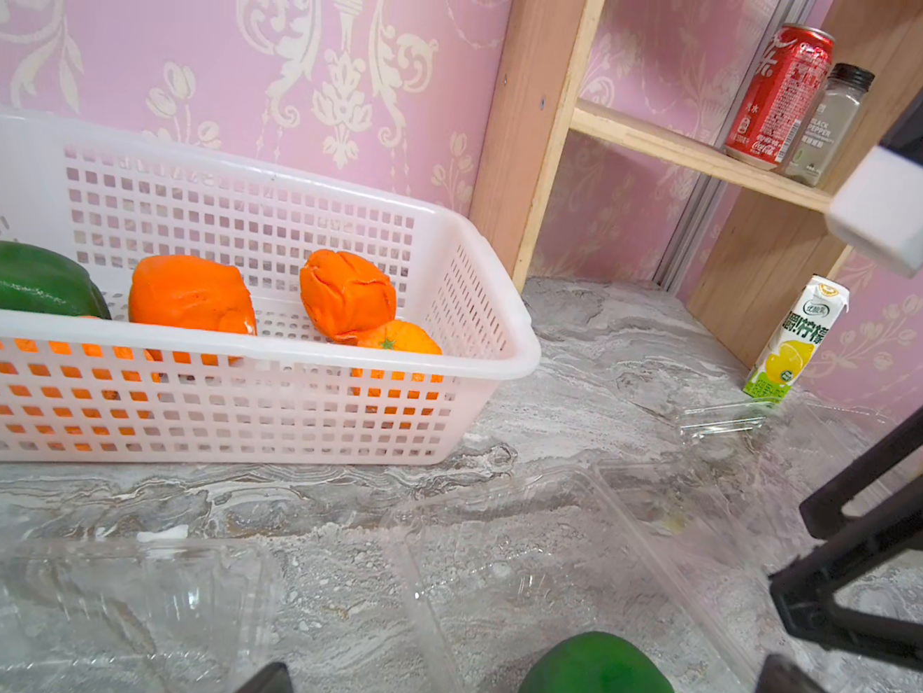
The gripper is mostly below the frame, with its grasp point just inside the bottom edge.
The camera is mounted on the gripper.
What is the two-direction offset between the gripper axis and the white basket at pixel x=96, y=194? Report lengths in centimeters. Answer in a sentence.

To center the white basket at pixel x=96, y=194 on the tool axis, the gripper moves 31.5 cm left and 6.6 cm up.

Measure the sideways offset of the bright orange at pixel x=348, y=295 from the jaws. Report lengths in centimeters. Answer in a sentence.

The sideways correction needed to align the end effector with the bright orange at pixel x=348, y=295 is 14.0 cm left.

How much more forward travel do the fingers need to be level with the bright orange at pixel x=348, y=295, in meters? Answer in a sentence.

To be level with the bright orange at pixel x=348, y=295, the gripper must still advance 0.305 m.

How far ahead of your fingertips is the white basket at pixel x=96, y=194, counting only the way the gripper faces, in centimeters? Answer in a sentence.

The remaining forward travel before the fingers are even with the white basket at pixel x=96, y=194 is 31.2 cm.

